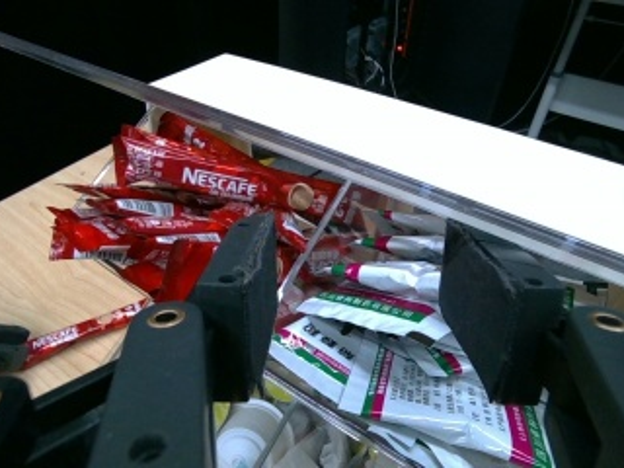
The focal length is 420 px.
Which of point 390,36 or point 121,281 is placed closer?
point 121,281

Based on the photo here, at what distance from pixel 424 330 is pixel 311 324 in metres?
0.054

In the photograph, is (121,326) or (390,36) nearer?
(121,326)

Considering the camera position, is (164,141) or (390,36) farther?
(390,36)

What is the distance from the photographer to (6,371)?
0.367 metres

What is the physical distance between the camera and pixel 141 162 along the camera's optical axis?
0.215m

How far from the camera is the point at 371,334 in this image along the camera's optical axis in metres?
0.193

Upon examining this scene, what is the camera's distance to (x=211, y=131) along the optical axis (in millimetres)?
246

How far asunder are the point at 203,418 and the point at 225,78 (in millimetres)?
228

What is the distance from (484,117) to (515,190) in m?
1.521

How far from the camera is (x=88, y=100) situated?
1.027 metres

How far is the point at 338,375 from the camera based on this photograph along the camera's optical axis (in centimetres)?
16.5

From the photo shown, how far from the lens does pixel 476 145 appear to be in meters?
0.191

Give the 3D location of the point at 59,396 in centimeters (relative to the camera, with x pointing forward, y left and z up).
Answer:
(6.5, 3.8, -2.5)

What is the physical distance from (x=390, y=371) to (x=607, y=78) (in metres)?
1.889

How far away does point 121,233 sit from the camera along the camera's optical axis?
0.660ft

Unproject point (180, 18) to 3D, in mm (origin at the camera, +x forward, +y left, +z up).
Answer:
(1131, 349, 573)
